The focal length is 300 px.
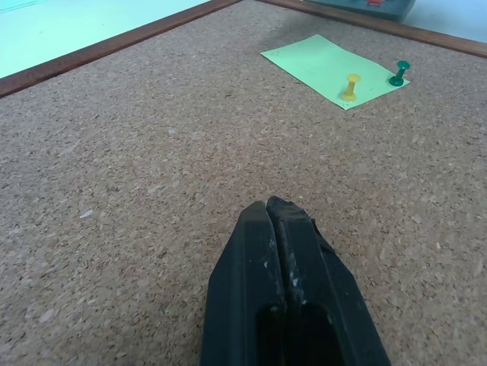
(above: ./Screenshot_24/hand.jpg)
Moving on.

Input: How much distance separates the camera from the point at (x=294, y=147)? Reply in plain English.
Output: About 13.0 cm.
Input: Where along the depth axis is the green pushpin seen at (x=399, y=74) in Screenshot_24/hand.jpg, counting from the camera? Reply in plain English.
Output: Roughly 16.2 cm.
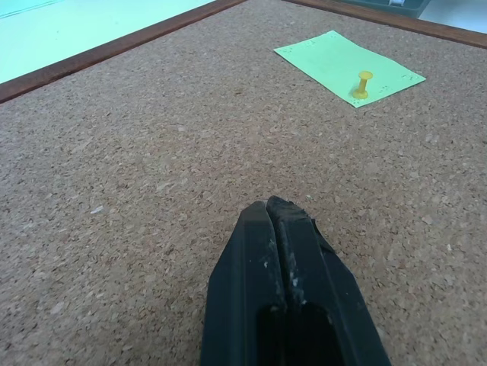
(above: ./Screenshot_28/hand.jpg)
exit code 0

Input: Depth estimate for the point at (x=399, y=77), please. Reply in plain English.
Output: 16.3 cm or so.
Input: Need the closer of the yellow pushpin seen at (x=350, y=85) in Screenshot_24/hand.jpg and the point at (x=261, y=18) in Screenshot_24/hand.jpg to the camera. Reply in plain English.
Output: The yellow pushpin seen at (x=350, y=85) in Screenshot_24/hand.jpg is the nearer one.
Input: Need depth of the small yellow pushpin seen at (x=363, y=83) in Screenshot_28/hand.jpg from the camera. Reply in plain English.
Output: Close to 15.1 cm.
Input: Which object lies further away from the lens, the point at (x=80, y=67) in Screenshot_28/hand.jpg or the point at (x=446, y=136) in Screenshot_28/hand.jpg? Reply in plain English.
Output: The point at (x=80, y=67) in Screenshot_28/hand.jpg is the farther one.
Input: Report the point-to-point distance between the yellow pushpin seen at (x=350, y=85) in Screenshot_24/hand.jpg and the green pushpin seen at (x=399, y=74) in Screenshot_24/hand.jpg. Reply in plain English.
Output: I get 3.5 cm.
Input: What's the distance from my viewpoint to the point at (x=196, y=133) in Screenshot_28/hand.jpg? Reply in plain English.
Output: Its depth is about 13.7 cm.
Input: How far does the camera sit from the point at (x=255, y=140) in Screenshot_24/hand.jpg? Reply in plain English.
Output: It's 13.3 cm away.
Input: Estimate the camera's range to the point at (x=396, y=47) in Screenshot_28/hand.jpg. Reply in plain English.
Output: The point at (x=396, y=47) in Screenshot_28/hand.jpg sits about 18.7 cm away.
